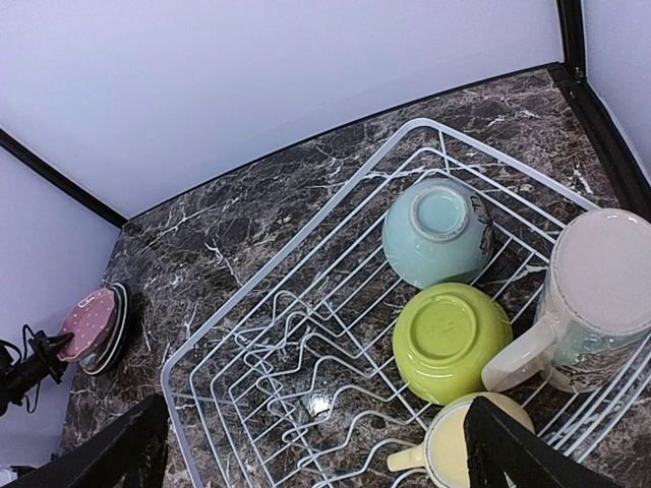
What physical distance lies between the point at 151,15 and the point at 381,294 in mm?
552

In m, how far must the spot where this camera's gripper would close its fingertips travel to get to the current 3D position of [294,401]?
0.32

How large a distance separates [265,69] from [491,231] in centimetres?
43.5

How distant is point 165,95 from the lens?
0.58 metres

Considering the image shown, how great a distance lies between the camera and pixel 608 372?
0.16 m

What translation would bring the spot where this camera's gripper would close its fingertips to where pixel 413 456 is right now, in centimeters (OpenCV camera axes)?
(6.1, 8.2, 9.3)

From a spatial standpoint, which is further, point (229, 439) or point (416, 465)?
point (229, 439)

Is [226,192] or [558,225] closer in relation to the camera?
[558,225]

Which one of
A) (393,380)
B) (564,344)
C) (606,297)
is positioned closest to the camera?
(606,297)

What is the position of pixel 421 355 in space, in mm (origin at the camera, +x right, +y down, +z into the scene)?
(83, 86, 256)

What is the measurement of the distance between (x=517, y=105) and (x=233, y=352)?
0.53 m

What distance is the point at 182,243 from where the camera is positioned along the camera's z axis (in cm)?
68.4

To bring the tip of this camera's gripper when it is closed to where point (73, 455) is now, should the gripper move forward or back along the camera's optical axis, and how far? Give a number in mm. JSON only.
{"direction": "back", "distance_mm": 39}

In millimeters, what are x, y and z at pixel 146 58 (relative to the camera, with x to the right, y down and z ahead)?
(-301, -332, 509)

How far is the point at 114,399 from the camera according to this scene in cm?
56.9

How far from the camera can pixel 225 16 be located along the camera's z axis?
1.463ft

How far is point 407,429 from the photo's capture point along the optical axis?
11.76 inches

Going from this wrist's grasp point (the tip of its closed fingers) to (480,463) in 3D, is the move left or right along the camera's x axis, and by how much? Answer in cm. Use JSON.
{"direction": "right", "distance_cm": 4.8}

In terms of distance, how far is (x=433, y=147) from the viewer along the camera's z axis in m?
0.45

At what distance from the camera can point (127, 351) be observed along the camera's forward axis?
0.61 metres

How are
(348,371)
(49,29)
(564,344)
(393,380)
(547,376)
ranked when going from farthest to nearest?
(49,29) > (348,371) > (393,380) > (547,376) > (564,344)

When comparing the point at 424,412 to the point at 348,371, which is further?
the point at 348,371

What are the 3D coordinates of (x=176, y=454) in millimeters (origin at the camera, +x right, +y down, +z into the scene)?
(-206, 310, 422)

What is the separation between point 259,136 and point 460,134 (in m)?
0.40

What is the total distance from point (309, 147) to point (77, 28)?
1.638 ft

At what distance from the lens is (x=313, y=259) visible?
472mm

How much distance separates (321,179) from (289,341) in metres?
0.26
